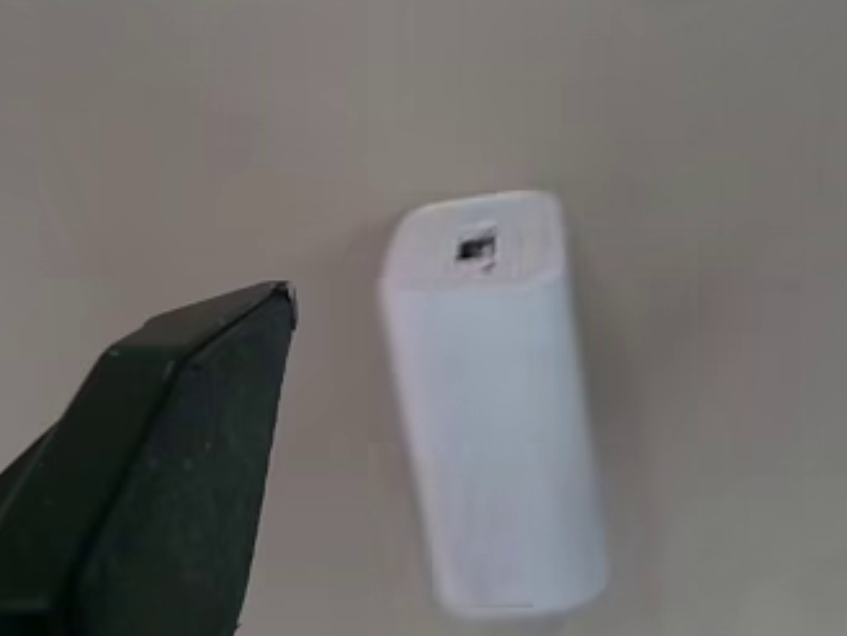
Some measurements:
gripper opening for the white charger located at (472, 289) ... 21mm
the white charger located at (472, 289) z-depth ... 111mm
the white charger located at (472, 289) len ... 52mm
